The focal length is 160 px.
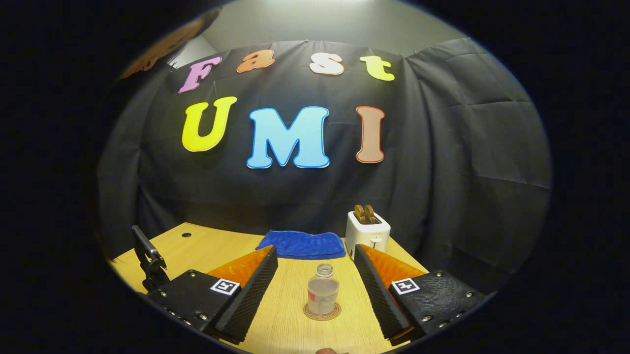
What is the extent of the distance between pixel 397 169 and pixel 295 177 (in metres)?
0.447

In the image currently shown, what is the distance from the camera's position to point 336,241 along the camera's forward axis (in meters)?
0.555

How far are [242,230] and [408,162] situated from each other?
0.831m

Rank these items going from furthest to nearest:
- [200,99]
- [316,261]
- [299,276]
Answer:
[200,99] → [316,261] → [299,276]

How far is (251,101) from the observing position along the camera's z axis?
0.583m

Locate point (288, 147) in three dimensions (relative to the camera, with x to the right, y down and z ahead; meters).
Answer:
(-0.110, -0.151, 0.604)

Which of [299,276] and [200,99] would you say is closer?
[299,276]

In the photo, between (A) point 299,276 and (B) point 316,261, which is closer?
(A) point 299,276

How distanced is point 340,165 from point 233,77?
77.8cm

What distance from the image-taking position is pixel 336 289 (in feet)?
0.698

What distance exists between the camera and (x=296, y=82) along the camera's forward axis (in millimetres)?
585

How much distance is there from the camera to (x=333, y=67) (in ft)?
1.912

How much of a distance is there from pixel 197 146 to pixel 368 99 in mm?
849

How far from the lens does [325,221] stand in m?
0.637

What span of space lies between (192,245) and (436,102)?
4.459 feet

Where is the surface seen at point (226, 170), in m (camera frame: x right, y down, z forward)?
(-0.392, -0.054, 0.601)

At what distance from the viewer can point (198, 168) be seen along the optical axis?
58.9 cm

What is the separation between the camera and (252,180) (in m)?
0.610

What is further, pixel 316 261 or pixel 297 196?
pixel 297 196

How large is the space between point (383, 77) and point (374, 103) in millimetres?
234

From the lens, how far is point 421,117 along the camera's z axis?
0.591m

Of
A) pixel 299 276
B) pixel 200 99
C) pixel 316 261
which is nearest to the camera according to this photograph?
pixel 299 276

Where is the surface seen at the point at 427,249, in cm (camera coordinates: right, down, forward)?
(53.0, 36.6, 53.7)
